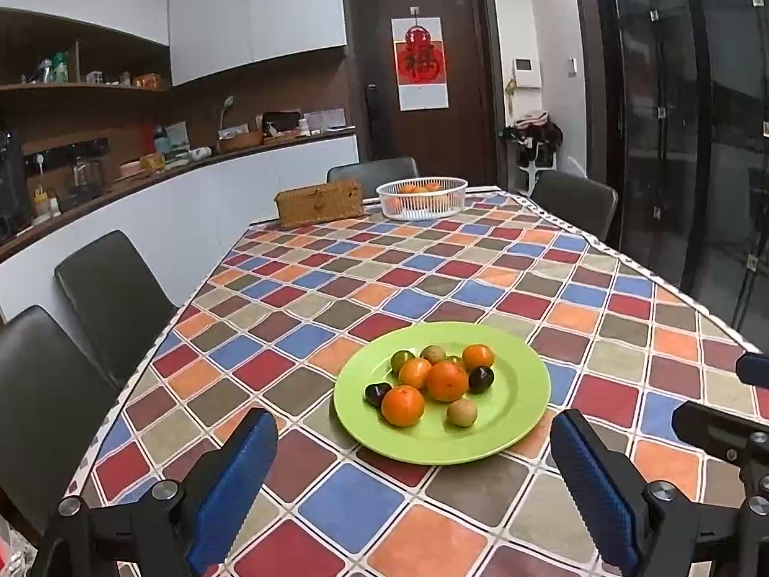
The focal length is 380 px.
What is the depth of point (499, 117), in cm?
226.2
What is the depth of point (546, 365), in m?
0.421
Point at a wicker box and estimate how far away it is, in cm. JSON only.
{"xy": [333, 200], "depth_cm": 106.5}
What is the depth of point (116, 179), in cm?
128.8
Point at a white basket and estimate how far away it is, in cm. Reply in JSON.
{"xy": [443, 202], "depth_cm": 100.9}
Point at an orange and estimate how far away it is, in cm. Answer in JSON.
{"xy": [402, 407], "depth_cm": 33.9}
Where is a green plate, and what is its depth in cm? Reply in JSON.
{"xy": [509, 409], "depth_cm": 35.1}
